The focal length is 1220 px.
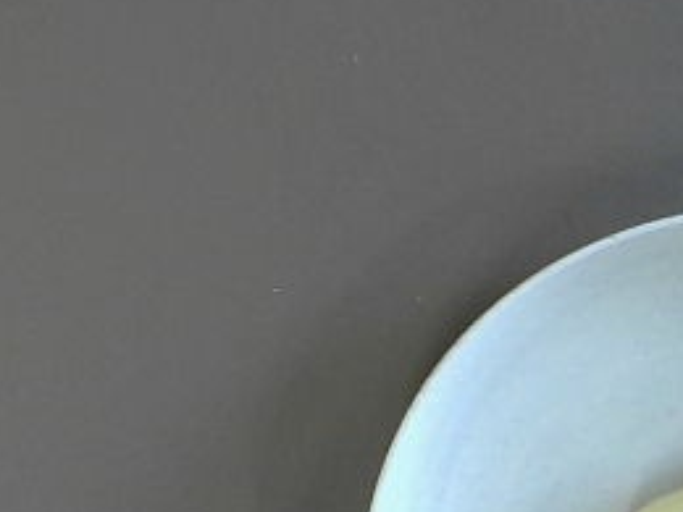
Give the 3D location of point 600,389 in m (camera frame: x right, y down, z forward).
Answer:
(0.068, 0.035, 0.350)

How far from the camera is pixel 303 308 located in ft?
1.11

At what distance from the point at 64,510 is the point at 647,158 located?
0.18 m

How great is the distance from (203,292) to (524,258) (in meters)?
0.09

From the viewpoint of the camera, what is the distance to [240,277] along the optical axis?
1.097 ft

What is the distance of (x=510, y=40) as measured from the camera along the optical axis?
13.18 inches

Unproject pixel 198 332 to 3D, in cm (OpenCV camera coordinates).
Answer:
(-3.9, 2.1, 33.5)

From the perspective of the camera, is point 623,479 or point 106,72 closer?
point 106,72

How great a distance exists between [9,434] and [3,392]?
0.01 metres

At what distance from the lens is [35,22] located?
31.7 centimetres

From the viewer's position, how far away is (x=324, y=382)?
342mm

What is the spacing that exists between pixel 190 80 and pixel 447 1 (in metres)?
0.07

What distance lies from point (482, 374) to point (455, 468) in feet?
0.09

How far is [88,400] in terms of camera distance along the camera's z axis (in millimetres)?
333

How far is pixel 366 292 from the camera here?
0.34 meters

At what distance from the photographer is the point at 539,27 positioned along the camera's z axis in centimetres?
33.5

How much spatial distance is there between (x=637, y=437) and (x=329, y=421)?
0.270 ft

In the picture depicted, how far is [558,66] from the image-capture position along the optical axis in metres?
0.34

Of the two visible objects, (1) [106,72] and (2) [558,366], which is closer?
(1) [106,72]

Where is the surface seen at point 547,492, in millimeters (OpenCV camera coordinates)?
(54, 63, 352)
